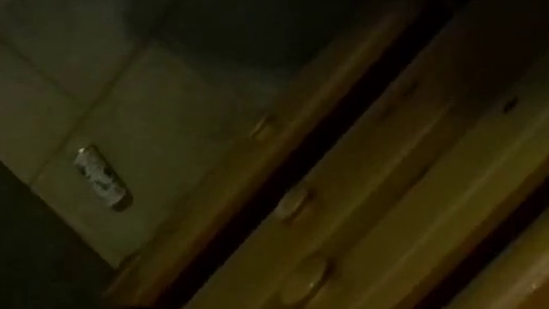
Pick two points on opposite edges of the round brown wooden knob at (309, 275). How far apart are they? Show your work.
Actual size ≈ 4.5 cm
Opposite edges: (282, 303), (327, 258)
Size in the image = √((327 - 282)² + (303 - 258)²) = 64 px
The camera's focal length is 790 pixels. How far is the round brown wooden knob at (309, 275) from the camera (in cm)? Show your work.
Depth = focal length × actual size / size in the image = 790 × 4.5 / 64 = 55.5 cm
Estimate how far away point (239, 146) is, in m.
1.002
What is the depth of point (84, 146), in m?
1.209
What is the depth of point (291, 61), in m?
1.167
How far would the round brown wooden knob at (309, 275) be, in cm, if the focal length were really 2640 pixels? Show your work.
Depth = focal length × actual size / size in the image = 2640 × 4.5 / 64 = 185.6 cm
